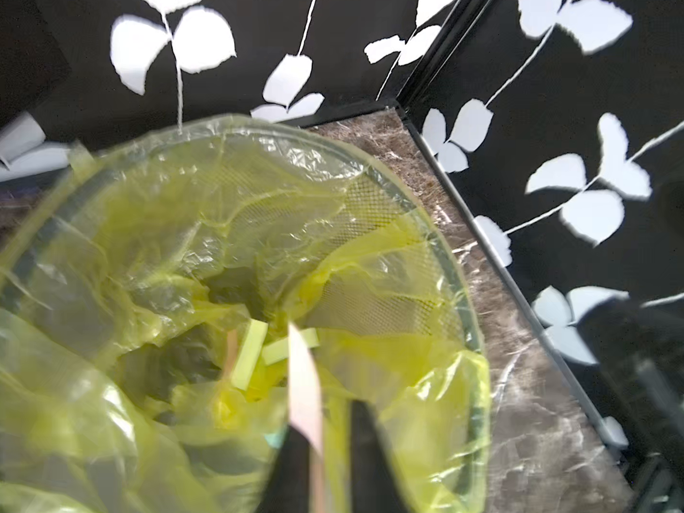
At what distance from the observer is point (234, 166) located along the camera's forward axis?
203 millimetres

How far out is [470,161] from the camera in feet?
2.15

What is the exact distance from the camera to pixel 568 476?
0.51 m

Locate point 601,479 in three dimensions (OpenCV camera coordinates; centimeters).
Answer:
(38.5, 30.9, 53.0)

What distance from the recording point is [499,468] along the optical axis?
47.3 cm

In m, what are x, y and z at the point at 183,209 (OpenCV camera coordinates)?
(-0.109, -0.030, 0.214)

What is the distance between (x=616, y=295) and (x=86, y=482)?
66.1cm

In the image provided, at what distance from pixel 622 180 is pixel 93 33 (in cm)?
67.1

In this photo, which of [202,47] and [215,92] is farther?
[215,92]

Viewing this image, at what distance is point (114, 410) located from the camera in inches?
5.92

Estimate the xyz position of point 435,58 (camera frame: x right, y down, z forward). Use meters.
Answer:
(0.177, -0.355, 0.609)

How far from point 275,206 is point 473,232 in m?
0.47

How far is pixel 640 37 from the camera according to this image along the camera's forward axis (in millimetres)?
408

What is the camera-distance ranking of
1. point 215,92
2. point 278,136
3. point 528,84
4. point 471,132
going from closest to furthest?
point 278,136 → point 215,92 → point 528,84 → point 471,132

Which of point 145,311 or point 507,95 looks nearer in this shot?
point 145,311

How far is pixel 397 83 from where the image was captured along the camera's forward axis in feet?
2.15

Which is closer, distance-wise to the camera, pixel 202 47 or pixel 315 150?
pixel 315 150

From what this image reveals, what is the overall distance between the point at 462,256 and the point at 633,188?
238mm

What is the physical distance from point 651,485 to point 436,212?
19.60 inches

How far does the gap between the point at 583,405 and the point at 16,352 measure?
0.71 meters

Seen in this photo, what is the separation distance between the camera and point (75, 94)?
1.112 feet

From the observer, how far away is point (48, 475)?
4.62 inches

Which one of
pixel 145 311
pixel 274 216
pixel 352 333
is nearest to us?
pixel 145 311
